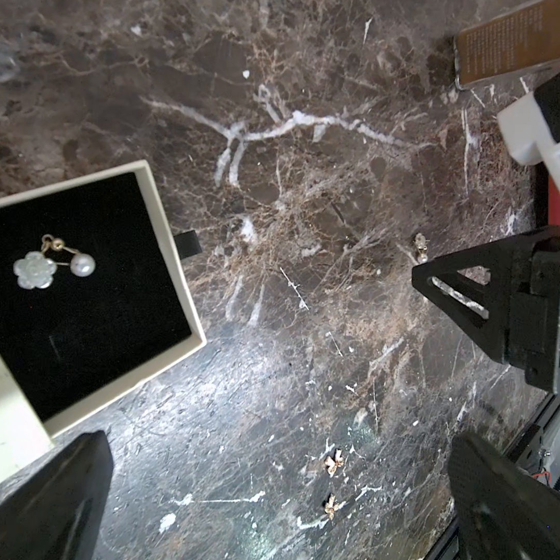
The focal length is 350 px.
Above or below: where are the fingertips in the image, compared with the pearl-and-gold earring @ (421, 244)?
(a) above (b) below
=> b
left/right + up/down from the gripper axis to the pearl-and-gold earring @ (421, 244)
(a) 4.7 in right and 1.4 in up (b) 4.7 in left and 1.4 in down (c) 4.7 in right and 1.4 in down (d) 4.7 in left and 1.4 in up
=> c
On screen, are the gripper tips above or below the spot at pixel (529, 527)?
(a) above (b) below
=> a
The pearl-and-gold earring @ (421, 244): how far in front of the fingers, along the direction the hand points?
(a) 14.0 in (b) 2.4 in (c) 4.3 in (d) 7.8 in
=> d
